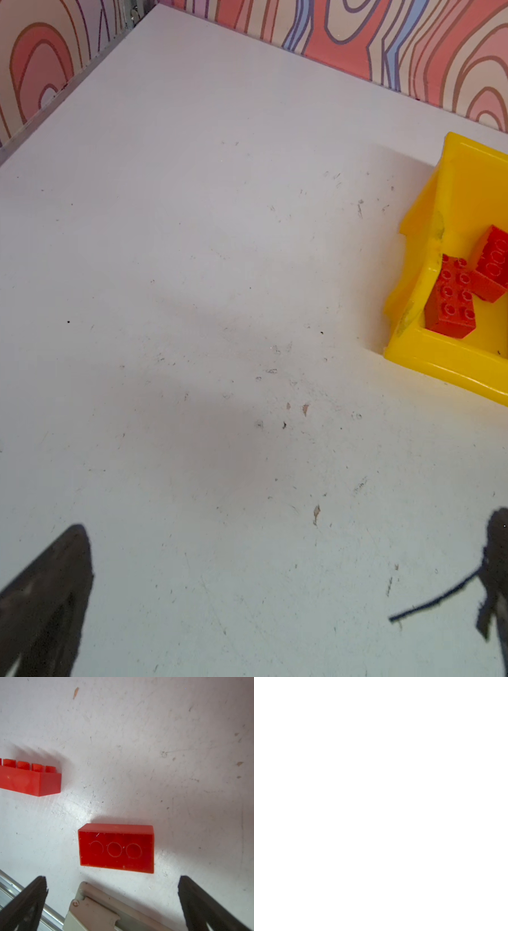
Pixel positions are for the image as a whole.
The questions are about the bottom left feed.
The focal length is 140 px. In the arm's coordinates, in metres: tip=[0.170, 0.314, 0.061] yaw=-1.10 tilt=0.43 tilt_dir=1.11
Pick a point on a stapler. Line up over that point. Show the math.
Stapler: at (95, 914)
Spot straight below the gripper: (118, 862)
Offset right in the image ≈ -0.023 m
Offset up in the image ≈ -0.054 m
Image right, in the arm's axes = (cos(yaw), sin(yaw)) = (cos(-1.10), sin(-1.10)) = (0.454, -0.891)
Image up, in the arm's axes = (-sin(yaw), cos(yaw)) = (0.891, 0.454)
Move = offset right · image right + offset up · image up = -0.023 · (0.454, -0.891) + (-0.054) · (0.891, 0.454) = (-0.059, -0.004) m
Target = tip + move = (0.170, 0.314) + (-0.059, -0.004) = (0.111, 0.310) m
Distance to move = √((-0.059)² + (-0.004)²) = 0.059 m
Lined up before moving (within 0.02 m)? 0.059 ≥ 0.02, so no
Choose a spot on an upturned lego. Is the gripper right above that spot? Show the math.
Upturned lego: at (116, 849)
Spot straight below the gripper: (118, 862)
Offset right in the image ≈ -0.003 m
Offset up in the image ≈ 0.010 m
Image right, in the arm's axes = (cos(yaw), sin(yaw)) = (cos(-1.10), sin(-1.10)) = (0.454, -0.891)
Image up, in the arm's axes = (-sin(yaw), cos(yaw)) = (0.891, 0.454)
Move = offset right · image right + offset up · image up = -0.003 · (0.454, -0.891) + 0.010 · (0.891, 0.454) = (0.008, 0.007) m
Target = tip + move = (0.170, 0.314) + (0.008, 0.007) = (0.178, 0.321) m
Distance to move = √(0.008² + 0.007²) = 0.011 m
Lined up (within 0.02 m)? 0.011 < 0.02, so yes
